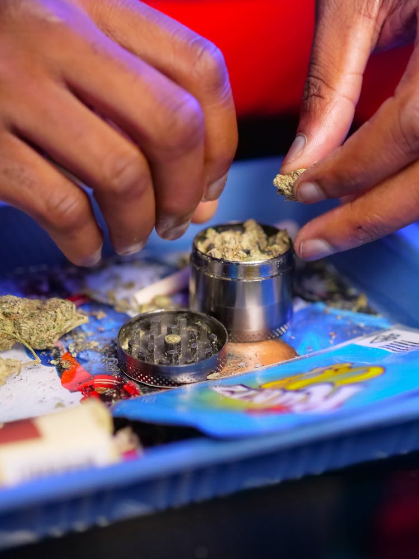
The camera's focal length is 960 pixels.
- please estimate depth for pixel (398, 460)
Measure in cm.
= 35.3
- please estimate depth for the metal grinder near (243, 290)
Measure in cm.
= 42.1
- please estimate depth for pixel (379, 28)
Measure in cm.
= 42.9
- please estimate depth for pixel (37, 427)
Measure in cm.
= 32.9
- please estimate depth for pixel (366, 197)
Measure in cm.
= 38.6
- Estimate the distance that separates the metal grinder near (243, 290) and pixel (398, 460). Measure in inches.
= 4.2
